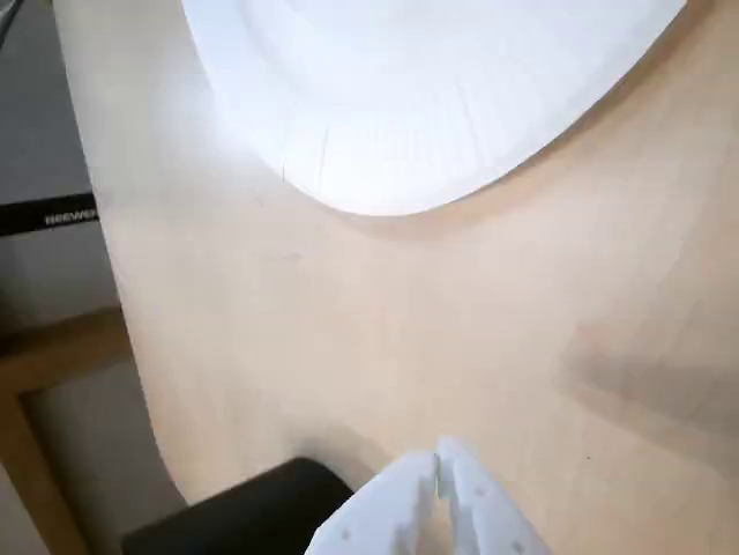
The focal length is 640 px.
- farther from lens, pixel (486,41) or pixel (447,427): Pixel (447,427).
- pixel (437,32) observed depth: 6 inches.
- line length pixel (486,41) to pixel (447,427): 4 inches.
